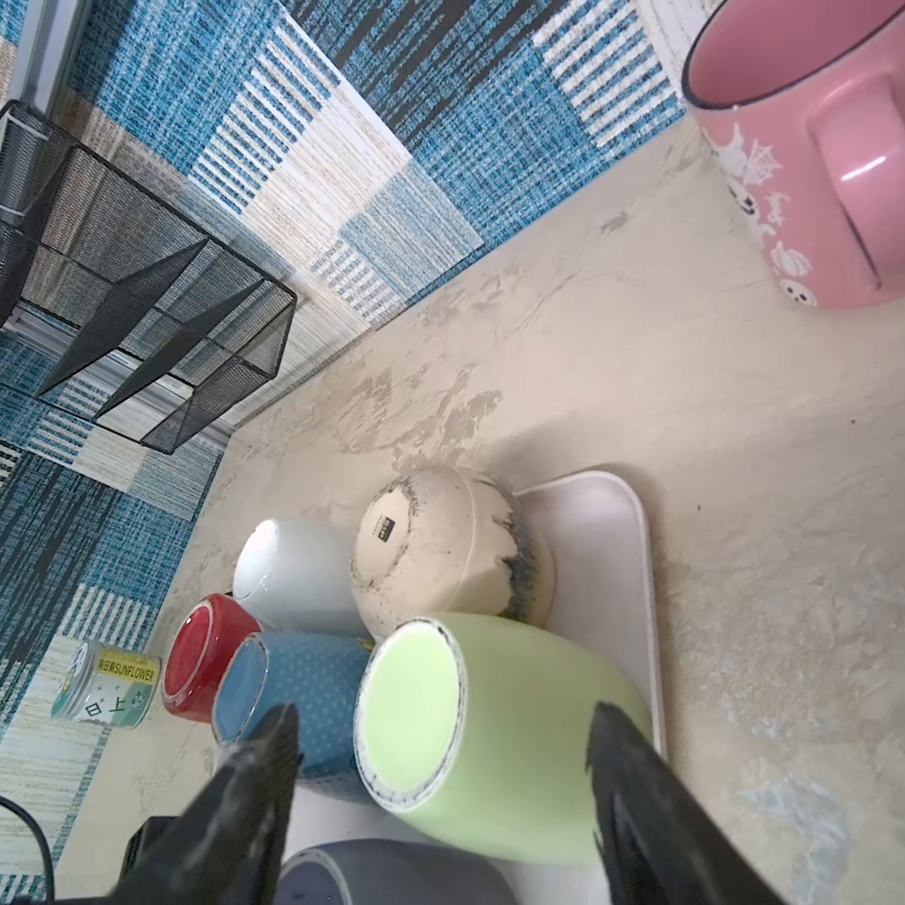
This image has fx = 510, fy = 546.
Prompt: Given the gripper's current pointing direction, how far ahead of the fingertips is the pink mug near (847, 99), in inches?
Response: 4.9 inches

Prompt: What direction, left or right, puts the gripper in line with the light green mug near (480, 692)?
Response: Right

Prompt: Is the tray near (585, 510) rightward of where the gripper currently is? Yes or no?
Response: Yes

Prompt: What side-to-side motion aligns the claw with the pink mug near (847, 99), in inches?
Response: 4.8 inches to the right

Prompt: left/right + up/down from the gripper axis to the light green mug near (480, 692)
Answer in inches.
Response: 0.4 inches to the right / 2.0 inches down

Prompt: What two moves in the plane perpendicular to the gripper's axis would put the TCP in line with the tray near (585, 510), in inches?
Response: 3.1 inches to the right / 2.8 inches down

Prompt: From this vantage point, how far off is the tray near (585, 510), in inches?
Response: 11.4 inches

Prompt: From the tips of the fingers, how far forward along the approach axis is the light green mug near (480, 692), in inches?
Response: 2.1 inches

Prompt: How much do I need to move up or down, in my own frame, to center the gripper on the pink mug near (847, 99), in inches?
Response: 4.2 inches up

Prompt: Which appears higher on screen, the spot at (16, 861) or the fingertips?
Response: The fingertips

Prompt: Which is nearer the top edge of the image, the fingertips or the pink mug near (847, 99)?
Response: The pink mug near (847, 99)

